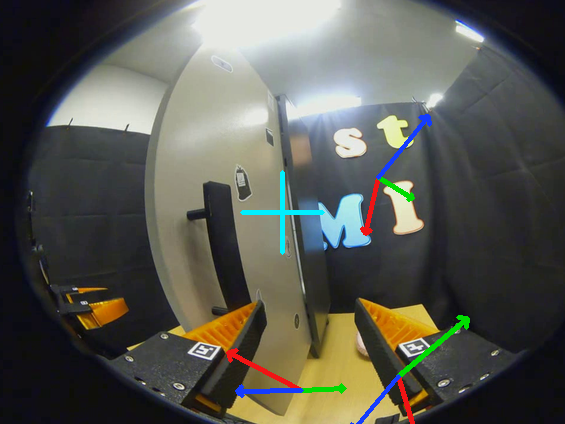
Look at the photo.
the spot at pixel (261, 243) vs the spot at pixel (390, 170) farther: the spot at pixel (390, 170)
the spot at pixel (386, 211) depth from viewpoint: 79cm
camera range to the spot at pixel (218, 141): 19cm
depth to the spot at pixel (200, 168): 16cm
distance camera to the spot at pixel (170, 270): 11cm
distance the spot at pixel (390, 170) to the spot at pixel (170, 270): 98cm
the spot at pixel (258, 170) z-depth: 28cm
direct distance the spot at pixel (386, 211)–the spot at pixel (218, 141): 82cm
